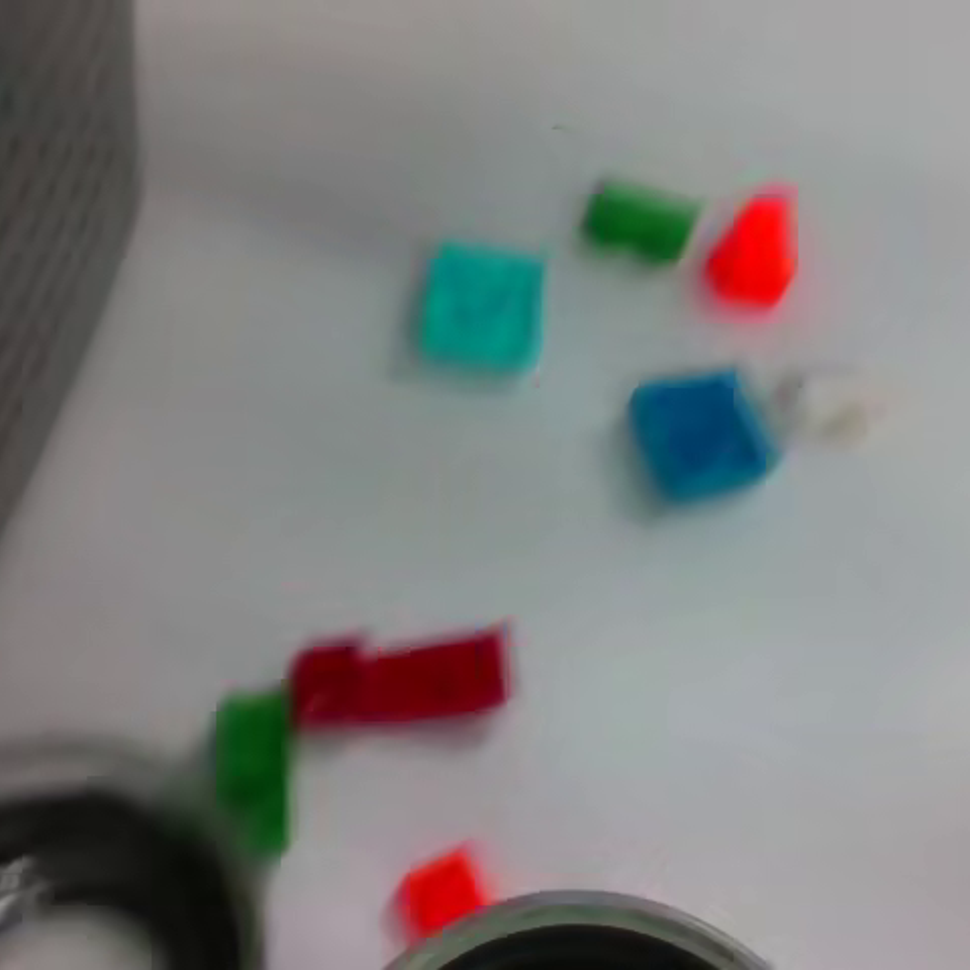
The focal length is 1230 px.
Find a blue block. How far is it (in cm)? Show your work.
Location: (708, 443)
Edge pixels: (644, 454), (759, 411)
Span in the image = √((759 − 644)² + (454 − 411)²) = 123 px
True span ≈ 3.4 cm
Depth = focal length × true span ÷ span in the image = 1230 × 3.4 ÷ 123 = 34.0 cm
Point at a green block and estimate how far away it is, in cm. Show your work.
Location: (641, 221)
Edge pixels: (588, 205), (690, 236)
Span in the image = √((690 − 588)² + (236 − 205)²) = 107 px
True span ≈ 3.1 cm
Depth = focal length × true span ÷ span in the image = 1230 × 3.1 ÷ 107 = 35.6 cm
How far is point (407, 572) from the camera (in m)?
0.300
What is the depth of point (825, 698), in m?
0.303
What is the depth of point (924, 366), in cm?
36.6
